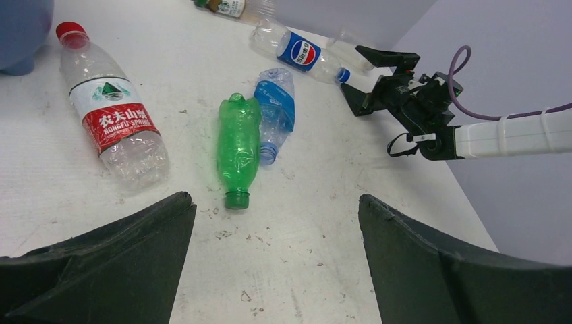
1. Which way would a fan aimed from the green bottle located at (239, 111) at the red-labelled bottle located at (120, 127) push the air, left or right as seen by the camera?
Left.
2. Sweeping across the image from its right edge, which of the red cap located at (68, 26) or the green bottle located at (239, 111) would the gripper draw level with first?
The green bottle.
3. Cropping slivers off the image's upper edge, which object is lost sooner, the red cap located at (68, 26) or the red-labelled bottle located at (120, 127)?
The red cap.
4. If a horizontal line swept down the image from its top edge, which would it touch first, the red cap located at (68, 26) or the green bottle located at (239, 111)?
The red cap.
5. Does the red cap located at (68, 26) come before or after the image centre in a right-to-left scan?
After.
